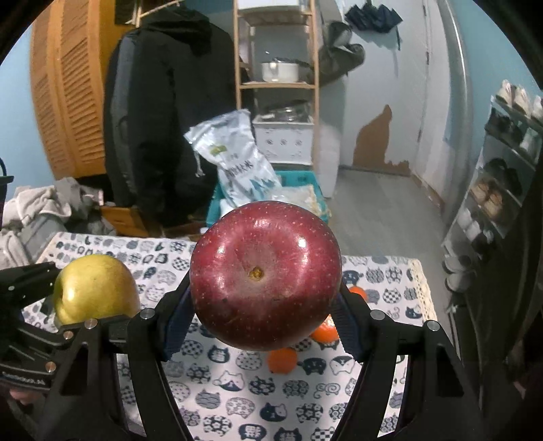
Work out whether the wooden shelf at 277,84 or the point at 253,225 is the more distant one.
the wooden shelf at 277,84
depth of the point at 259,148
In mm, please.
approx. 751mm
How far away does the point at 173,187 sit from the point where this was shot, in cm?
approx. 72.4cm
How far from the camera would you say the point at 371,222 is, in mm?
approx. 1070mm
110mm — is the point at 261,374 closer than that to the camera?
no
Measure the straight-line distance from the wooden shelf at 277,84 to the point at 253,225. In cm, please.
approx. 73.7cm
